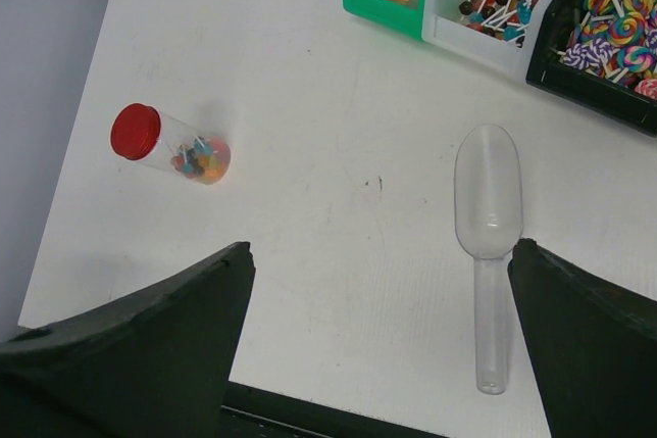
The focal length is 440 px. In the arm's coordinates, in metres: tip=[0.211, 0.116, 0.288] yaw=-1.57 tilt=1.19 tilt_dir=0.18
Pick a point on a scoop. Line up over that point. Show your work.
Scoop: pixel (488, 187)
Where the gripper would land: (512, 292)
Error right in the image ≈ -0.014 m
Error up in the image ≈ 0.099 m
Image right, in the arm's axes = (cos(yaw), sin(yaw)) = (cos(-1.57), sin(-1.57)) = (0.001, -1.000)
Image up, in the arm's axes = (-sin(yaw), cos(yaw)) = (1.000, 0.001)
Move = error right × image right + error up × image up = -0.014 × (0.001, -1.000) + 0.099 × (1.000, 0.001) = (0.099, 0.014) m
Goal = tip + move = (0.211, 0.116) + (0.099, 0.014) = (0.310, 0.130) m
Length of the move = √(0.099² + 0.014²) = 0.100 m
Already lined up (within 0.02 m)? 0.100 ≥ 0.02, so no
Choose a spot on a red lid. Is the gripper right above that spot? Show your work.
Red lid: pixel (137, 127)
Where the gripper would land: (512, 292)
Error right in the image ≈ -0.370 m
Error up in the image ≈ 0.182 m
Image right, in the arm's axes = (cos(yaw), sin(yaw)) = (cos(-1.57), sin(-1.57)) = (0.001, -1.000)
Image up, in the arm's axes = (-sin(yaw), cos(yaw)) = (1.000, 0.001)
Move = error right × image right + error up × image up = -0.370 × (0.001, -1.000) + 0.182 × (1.000, 0.001) = (0.182, 0.370) m
Goal = tip + move = (0.211, 0.116) + (0.182, 0.370) = (0.393, 0.486) m
Length of the move = √(0.182² + 0.370²) = 0.412 m
Lined up (within 0.02 m)? 0.412 ≥ 0.02, so no
